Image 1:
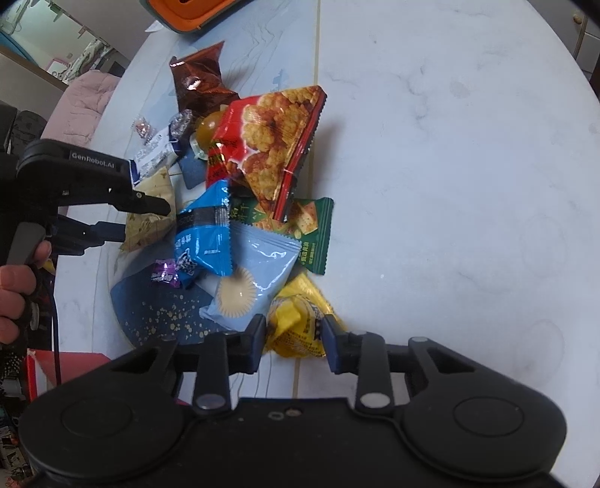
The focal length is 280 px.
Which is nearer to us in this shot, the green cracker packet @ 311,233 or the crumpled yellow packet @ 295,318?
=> the crumpled yellow packet
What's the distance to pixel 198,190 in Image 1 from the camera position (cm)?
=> 25.8 cm
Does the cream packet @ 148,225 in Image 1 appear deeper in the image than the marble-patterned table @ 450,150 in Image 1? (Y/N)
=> Y
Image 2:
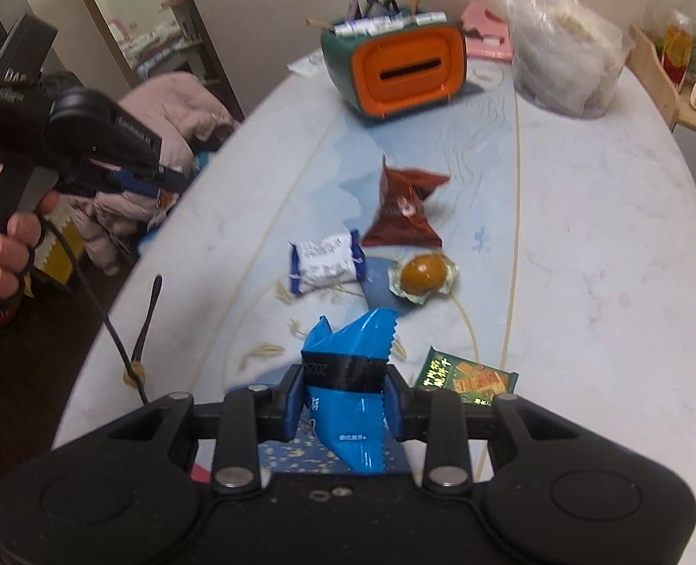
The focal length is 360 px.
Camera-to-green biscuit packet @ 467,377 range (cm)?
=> 29.0 cm
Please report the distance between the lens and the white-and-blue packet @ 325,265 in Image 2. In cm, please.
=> 37.6 cm
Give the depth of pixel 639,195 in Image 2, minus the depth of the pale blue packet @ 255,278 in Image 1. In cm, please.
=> 17.4 cm
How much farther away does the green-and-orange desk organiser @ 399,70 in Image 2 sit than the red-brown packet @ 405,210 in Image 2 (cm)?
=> 9.7 cm
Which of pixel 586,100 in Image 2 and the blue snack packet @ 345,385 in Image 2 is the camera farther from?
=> pixel 586,100 in Image 2
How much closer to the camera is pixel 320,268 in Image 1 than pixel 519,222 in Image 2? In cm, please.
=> 18.7 cm
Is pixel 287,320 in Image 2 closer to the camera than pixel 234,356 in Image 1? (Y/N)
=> N
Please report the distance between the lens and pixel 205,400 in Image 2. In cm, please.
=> 33.7 cm
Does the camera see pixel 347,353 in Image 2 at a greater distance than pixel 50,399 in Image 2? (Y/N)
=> N
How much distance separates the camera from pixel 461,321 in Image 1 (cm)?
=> 15.2 cm
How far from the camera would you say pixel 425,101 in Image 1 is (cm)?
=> 18.8 cm
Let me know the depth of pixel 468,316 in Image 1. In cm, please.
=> 15.1 cm
